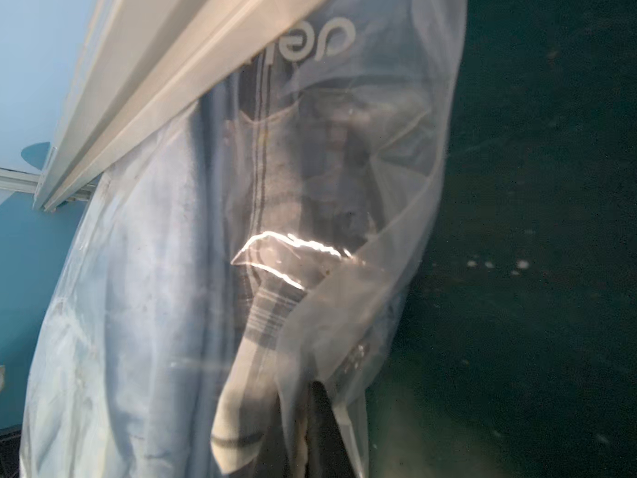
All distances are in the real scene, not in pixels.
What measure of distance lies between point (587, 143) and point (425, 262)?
5.0 cm

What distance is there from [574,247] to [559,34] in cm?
5.4

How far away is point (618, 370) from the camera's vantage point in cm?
7.7

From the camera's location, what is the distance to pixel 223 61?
7.6cm

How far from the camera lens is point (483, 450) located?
3.62 inches

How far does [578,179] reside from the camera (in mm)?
85

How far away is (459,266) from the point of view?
0.335 feet

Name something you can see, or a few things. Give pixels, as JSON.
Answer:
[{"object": "folded light blue shirt", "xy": [134, 327]}]

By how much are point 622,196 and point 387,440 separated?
0.09 metres

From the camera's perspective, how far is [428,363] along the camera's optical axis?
106 millimetres

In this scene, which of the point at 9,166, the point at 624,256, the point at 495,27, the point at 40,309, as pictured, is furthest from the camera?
the point at 40,309

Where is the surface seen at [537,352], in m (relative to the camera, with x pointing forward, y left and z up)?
(0.087, -0.056, -0.027)

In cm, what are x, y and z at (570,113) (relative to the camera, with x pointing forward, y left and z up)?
(8.7, -6.4, 3.0)

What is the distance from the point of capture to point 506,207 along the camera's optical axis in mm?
95

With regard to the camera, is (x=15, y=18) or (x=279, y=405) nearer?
(x=279, y=405)

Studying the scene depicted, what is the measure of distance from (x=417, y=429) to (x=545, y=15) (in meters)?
0.12

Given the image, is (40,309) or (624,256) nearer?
(624,256)

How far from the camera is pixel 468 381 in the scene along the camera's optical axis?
9.7cm
